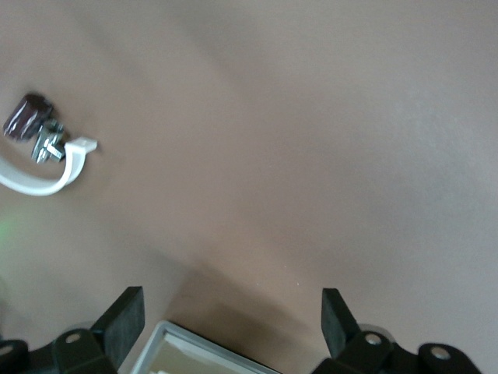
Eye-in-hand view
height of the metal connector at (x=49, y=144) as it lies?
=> As it sits, the metal connector at (x=49, y=144) is 19 mm tall.
